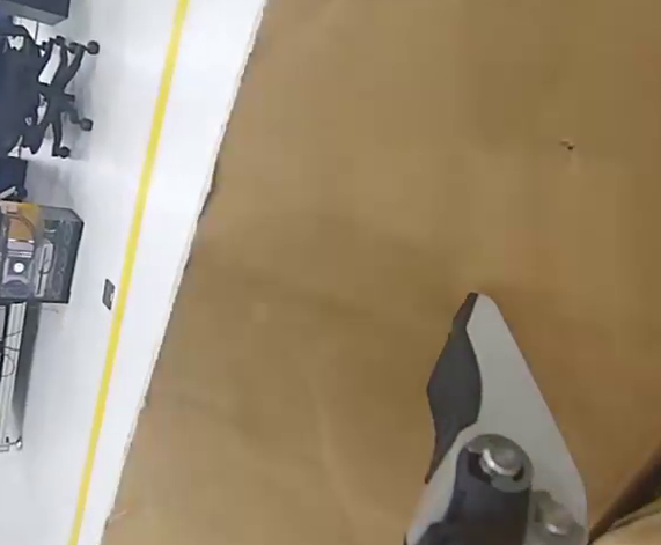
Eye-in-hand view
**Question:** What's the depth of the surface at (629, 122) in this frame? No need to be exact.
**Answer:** roughly 5 in

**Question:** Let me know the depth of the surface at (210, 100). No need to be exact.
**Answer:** roughly 71 in

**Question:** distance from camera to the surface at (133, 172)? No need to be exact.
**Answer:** roughly 88 in

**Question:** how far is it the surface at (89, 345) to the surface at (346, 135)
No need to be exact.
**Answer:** roughly 102 in

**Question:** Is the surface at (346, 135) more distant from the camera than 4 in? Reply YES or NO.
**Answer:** YES

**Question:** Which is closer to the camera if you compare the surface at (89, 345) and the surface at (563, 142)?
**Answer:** the surface at (563, 142)

